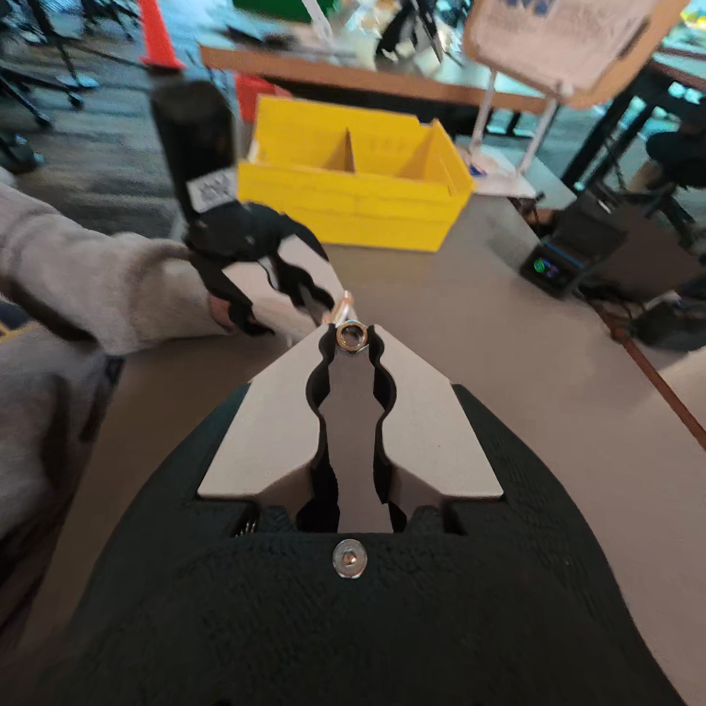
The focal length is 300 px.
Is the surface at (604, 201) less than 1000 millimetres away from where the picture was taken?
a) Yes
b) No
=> a) Yes
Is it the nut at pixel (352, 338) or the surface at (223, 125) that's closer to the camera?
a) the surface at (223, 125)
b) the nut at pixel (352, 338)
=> b) the nut at pixel (352, 338)
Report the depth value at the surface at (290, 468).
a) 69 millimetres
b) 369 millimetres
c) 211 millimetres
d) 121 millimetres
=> a) 69 millimetres
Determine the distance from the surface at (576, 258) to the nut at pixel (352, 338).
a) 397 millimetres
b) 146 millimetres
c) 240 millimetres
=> a) 397 millimetres
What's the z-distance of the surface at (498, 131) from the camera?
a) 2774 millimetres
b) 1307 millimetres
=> a) 2774 millimetres
